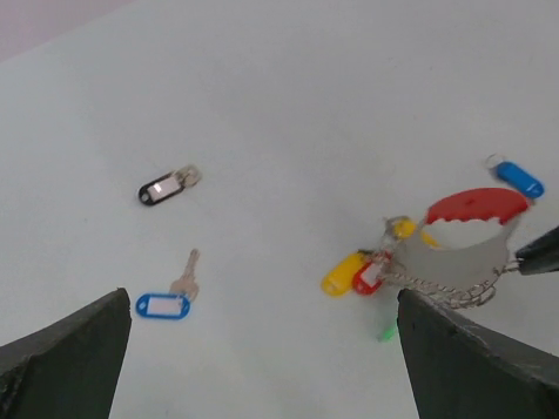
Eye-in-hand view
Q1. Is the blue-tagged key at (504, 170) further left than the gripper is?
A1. No

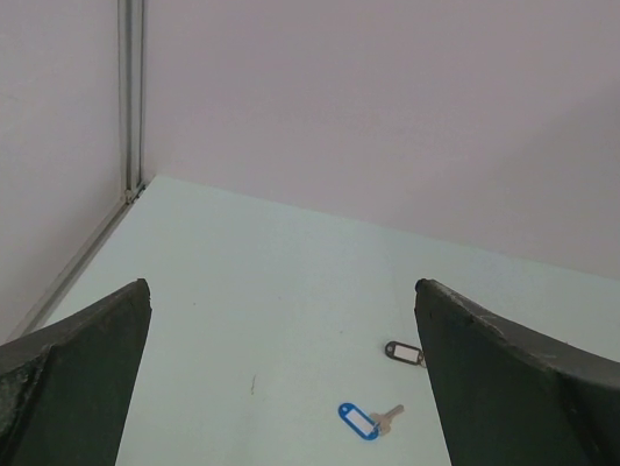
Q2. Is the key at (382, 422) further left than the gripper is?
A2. No

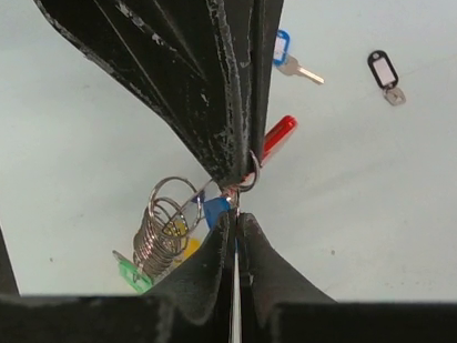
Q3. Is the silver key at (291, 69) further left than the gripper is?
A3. No

